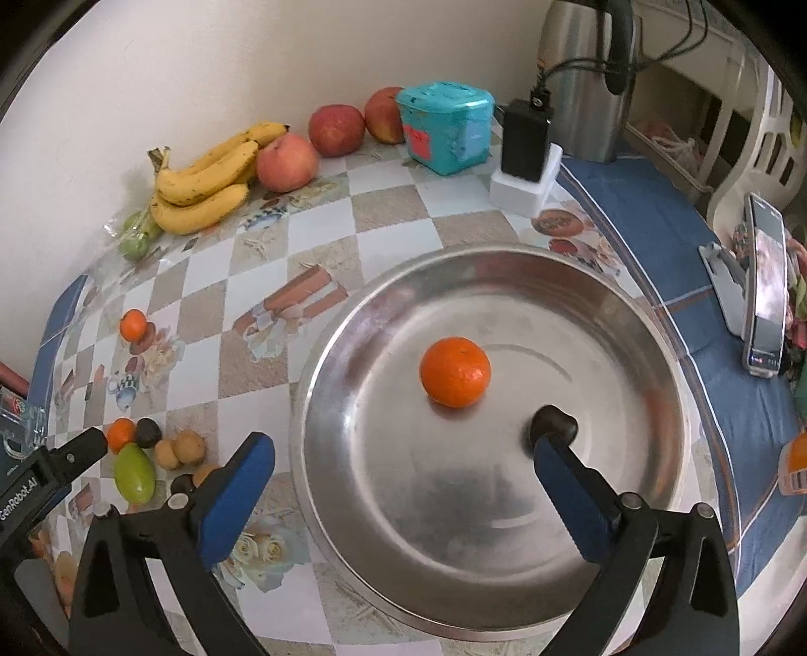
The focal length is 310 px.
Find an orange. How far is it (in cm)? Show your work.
Pixel: (455, 370)
Endpoints: (423, 356), (486, 387)
Size in pixels = sqrt((486 - 423)^2 + (387 - 356)^2) = 70 px
Physical size ≈ 3.9 cm
Depth = focal length * physical size / size in pixels = 310 * 3.9 / 70 = 17.3 cm
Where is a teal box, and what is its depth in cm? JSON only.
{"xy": [447, 119], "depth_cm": 22.5}
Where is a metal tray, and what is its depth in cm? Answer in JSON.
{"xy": [427, 504], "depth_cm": 16.2}
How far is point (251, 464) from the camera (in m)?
0.09
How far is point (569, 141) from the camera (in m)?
0.29
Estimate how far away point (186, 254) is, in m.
0.30
